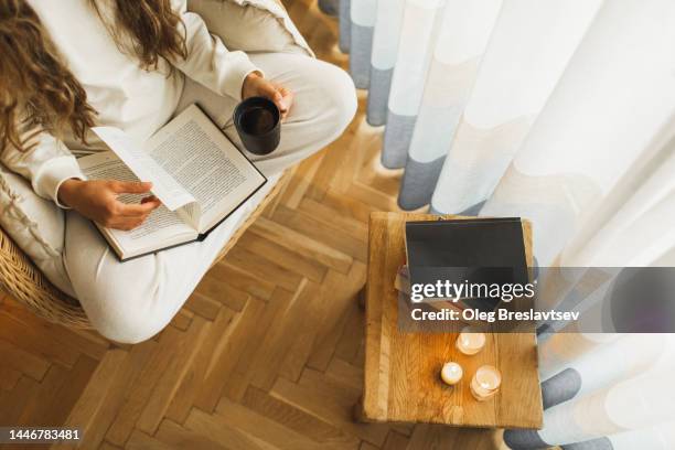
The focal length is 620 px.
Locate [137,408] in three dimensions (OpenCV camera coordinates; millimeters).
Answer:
(-433, 397, 1332)

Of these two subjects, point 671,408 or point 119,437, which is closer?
point 671,408

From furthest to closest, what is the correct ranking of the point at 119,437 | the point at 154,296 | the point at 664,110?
the point at 119,437 → the point at 154,296 → the point at 664,110

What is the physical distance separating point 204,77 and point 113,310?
45cm

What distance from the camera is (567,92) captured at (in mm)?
834

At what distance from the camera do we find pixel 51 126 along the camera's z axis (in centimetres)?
101

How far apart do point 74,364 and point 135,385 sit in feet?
0.48

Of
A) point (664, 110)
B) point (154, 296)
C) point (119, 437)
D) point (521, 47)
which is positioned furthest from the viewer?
point (119, 437)

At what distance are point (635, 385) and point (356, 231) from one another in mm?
745

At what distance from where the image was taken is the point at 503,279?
98 cm

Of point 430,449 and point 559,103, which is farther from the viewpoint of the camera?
point 430,449

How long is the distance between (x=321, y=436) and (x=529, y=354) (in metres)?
0.53

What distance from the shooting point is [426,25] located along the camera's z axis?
44.2 inches

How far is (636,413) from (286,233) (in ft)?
2.80

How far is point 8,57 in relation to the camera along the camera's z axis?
0.86 metres

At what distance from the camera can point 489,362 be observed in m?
1.00

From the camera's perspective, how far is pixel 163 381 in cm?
135

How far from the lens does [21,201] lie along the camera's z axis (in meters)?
0.97

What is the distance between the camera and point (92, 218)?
39.9 inches

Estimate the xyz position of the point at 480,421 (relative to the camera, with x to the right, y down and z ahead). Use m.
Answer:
(0.22, 0.31, 0.96)

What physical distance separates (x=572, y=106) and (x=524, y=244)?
0.25m

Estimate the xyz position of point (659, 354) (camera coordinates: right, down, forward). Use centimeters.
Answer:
(46, 18, 88)
